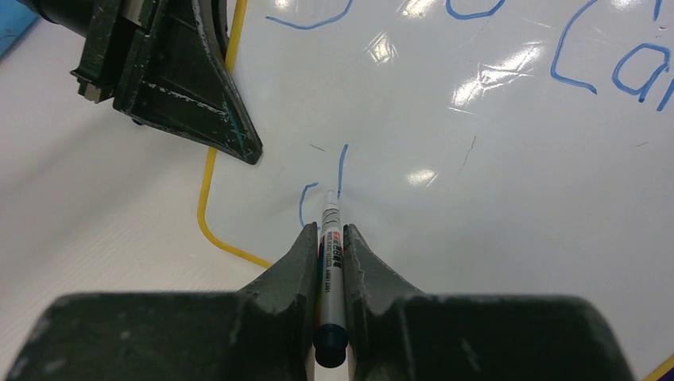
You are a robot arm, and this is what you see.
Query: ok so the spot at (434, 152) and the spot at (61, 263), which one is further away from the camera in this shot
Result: the spot at (61, 263)
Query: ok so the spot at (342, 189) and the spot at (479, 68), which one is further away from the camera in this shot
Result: the spot at (342, 189)
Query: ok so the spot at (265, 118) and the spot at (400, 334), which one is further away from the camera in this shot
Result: the spot at (265, 118)
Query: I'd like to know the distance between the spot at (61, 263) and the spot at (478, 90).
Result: 32.6 centimeters
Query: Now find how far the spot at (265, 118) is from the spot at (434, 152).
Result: 10.9 centimeters
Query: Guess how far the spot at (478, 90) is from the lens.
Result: 19.3 centimeters
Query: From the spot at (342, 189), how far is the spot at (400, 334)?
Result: 19.9 centimeters
